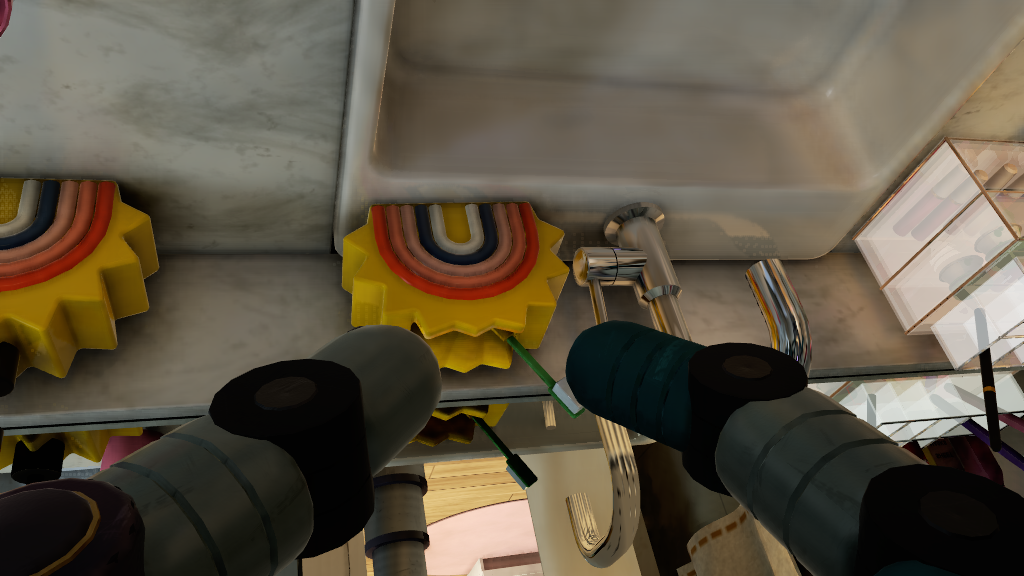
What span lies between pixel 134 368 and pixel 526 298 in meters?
0.27

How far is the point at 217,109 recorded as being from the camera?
47.8 cm

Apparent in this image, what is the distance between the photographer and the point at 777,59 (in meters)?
0.67

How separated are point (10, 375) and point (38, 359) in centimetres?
2.8

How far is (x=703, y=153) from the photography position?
2.083 feet

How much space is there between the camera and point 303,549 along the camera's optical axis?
15.8 cm

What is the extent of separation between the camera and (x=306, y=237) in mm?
592

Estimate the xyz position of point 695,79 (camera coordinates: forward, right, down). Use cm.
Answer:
(66.6, 15.7, -17.9)

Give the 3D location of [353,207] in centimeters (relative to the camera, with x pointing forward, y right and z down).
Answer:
(55.5, -11.3, -5.8)

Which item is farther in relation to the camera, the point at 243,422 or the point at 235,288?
the point at 235,288

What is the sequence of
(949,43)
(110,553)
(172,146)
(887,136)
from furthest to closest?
1. (887,136)
2. (949,43)
3. (172,146)
4. (110,553)

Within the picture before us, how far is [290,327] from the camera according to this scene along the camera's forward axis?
564 millimetres

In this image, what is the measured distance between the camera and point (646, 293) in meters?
0.58

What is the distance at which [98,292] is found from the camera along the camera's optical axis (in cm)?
45.7

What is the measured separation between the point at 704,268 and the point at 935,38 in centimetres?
25.4

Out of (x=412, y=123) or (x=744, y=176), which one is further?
(x=744, y=176)

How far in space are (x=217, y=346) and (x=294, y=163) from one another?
0.14 m

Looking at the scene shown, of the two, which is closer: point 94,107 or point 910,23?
point 94,107

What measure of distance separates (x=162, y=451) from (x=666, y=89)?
0.59 meters

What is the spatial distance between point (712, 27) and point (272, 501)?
58.7cm

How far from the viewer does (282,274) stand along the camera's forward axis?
58.9cm

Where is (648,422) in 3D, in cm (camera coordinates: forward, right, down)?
(18.1, 3.2, 3.1)

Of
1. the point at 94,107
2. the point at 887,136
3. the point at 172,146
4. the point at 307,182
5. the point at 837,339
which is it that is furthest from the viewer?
the point at 837,339
